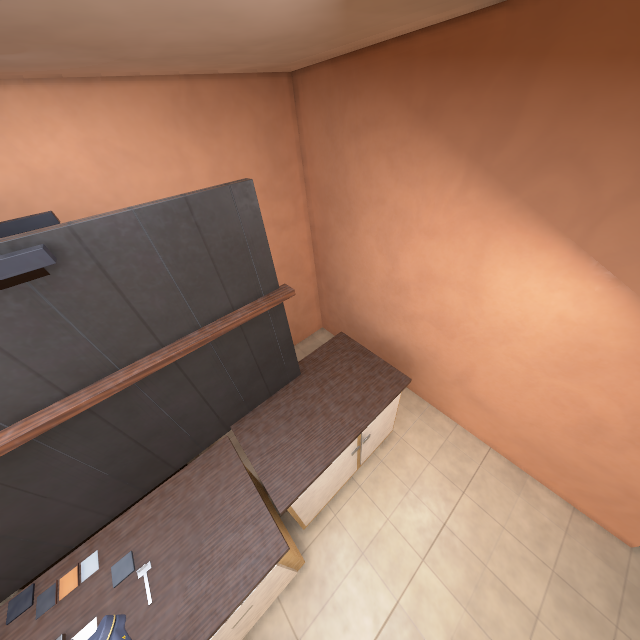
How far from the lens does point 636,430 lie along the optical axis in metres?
1.308

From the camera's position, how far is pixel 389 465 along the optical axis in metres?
2.176

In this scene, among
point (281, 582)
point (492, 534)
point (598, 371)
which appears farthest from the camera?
point (492, 534)

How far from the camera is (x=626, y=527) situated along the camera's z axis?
5.285 feet

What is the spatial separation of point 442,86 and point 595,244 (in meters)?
1.072

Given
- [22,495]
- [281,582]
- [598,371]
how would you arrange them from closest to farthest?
[22,495] < [598,371] < [281,582]

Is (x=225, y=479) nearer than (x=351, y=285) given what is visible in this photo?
Yes

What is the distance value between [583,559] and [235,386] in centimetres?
265.9

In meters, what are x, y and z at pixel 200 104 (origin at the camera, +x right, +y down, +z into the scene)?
(-0.810, -1.460, 1.609)

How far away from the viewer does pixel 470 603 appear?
1.543 metres

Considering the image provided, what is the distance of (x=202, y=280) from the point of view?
1.079 m

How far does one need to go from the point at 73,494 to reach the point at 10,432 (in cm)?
53.3

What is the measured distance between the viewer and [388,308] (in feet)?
7.669

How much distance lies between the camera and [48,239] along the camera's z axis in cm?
72.2

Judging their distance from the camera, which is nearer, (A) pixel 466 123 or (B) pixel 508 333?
(A) pixel 466 123

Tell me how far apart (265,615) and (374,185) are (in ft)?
10.168

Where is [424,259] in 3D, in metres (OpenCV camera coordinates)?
(0.783, -0.454, 1.780)

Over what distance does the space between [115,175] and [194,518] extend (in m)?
2.092

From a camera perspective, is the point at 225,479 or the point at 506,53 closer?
the point at 506,53

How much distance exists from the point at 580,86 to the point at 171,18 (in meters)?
1.477

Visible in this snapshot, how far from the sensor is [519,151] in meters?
1.126

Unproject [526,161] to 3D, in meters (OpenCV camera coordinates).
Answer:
(0.978, -0.751, 1.125)

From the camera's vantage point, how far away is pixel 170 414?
4.240 feet
